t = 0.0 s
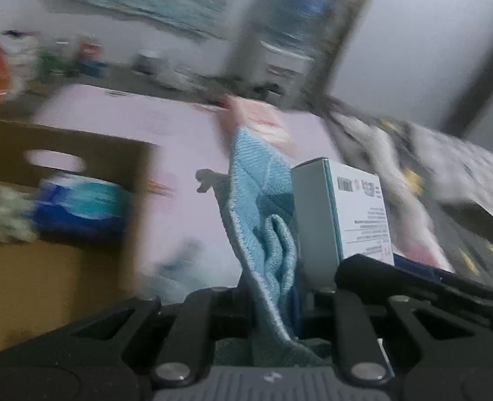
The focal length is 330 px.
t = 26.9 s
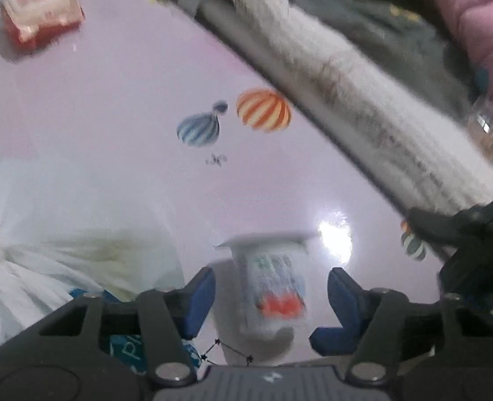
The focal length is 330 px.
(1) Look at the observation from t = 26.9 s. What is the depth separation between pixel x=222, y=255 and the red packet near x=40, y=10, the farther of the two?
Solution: about 9.2 cm
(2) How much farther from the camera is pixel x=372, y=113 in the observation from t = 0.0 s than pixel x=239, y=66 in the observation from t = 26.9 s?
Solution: 175.9 cm
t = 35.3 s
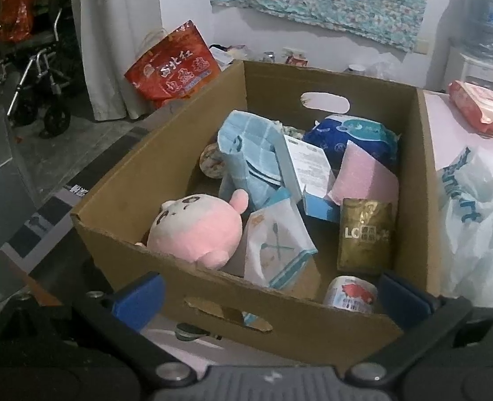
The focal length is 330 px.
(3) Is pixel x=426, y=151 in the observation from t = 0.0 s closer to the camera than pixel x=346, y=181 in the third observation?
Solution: nope
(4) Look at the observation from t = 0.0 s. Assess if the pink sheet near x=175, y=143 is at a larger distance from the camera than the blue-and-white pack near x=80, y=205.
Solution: yep
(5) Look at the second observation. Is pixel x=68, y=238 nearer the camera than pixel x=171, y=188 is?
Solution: yep
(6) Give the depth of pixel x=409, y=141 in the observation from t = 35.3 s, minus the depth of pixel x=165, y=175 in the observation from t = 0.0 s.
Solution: -14.9 cm
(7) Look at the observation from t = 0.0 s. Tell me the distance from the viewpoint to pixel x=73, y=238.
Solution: about 38.8 cm
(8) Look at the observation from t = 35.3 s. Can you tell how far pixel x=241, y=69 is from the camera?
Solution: about 49.2 cm
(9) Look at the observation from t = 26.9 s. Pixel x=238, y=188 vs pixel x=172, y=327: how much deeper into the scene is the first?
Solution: about 20.2 cm
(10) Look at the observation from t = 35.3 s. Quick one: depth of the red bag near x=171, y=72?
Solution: about 140.0 cm
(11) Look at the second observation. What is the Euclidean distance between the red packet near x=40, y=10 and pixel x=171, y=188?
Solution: about 34.8 cm
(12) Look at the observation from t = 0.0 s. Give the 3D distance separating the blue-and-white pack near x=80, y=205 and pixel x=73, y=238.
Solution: about 5.3 cm
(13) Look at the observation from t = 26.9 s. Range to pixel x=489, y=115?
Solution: about 30.5 cm
